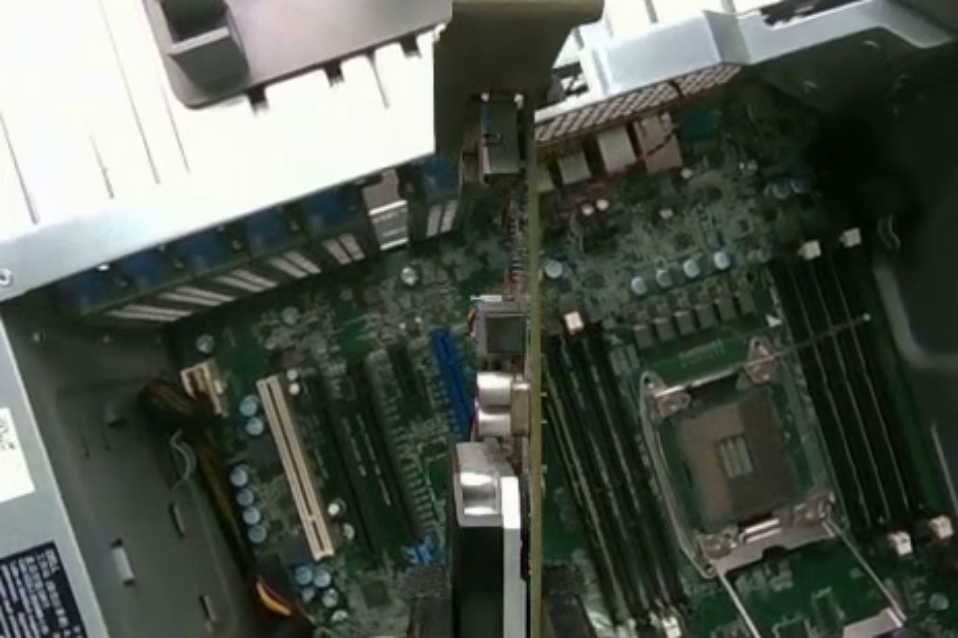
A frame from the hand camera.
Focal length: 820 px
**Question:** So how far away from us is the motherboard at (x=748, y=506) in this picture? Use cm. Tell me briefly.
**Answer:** The motherboard at (x=748, y=506) lies at roughly 38.6 centimetres from the camera.

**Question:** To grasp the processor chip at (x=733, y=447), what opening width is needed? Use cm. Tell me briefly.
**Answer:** The width across the processor chip at (x=733, y=447) works out to 4.7 centimetres.

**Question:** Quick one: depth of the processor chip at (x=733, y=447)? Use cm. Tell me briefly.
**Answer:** The camera sees the processor chip at (x=733, y=447) at a depth of 38.7 centimetres.

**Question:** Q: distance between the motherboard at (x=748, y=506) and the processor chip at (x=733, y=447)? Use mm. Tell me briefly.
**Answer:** Going straight from the motherboard at (x=748, y=506) to the processor chip at (x=733, y=447) covers 29 millimetres.

